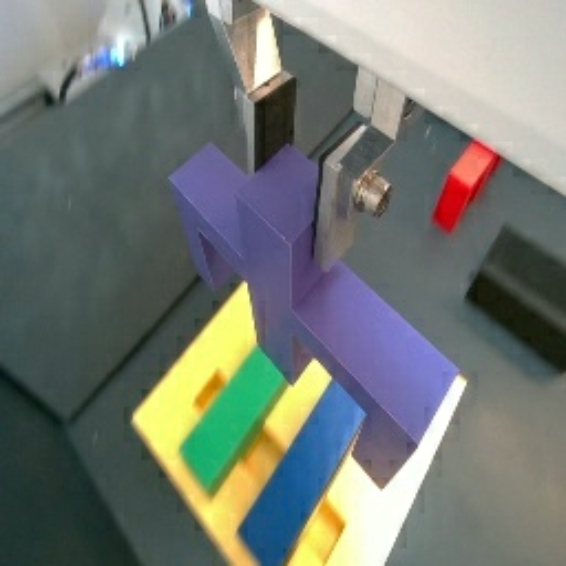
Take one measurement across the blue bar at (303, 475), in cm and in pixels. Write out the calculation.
Physical size: about 3.6 cm
Edge pixels: (281, 463), (323, 487)
Size in the image = sqrt((323 - 281)^2 + (487 - 463)^2) = 48 px
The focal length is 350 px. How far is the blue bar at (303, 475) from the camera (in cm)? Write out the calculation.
Depth = focal length * physical size / size in the image = 350 * 3.6 / 48 = 26.2 cm
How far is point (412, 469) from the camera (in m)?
0.30
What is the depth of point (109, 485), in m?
0.35
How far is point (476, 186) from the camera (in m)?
0.47
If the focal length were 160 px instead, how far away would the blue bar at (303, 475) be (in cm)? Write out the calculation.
Depth = focal length * physical size / size in the image = 160 * 3.6 / 48 = 12.0 cm
